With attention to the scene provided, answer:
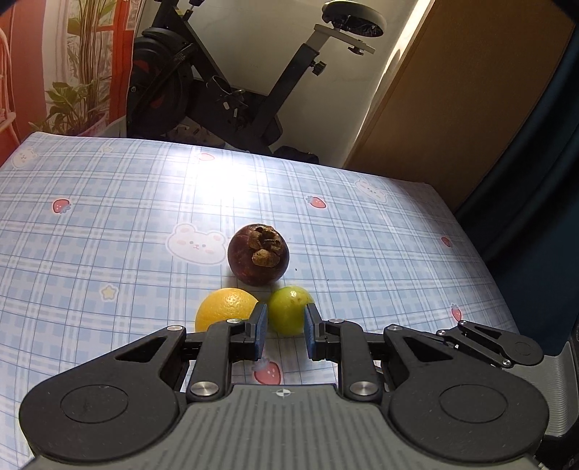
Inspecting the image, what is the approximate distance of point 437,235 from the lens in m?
0.45

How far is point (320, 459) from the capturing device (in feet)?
0.13

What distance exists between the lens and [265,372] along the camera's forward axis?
8.69 inches

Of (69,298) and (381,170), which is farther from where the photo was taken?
(381,170)

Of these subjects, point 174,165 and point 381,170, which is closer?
point 174,165

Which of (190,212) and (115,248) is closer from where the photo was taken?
(115,248)

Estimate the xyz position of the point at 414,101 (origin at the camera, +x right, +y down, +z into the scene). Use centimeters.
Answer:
(27.7, -30.5, 46.8)

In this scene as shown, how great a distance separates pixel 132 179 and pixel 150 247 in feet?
0.39

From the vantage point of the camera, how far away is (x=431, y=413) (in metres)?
0.05

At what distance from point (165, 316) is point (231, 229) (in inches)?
5.14

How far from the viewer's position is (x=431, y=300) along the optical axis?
0.34 metres

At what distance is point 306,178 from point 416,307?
0.26 metres

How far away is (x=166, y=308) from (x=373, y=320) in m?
0.22

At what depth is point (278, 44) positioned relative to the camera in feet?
3.13

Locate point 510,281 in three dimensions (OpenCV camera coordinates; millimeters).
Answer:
(492, 79, 432)

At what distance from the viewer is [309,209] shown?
377 millimetres

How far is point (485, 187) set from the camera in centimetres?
52.2
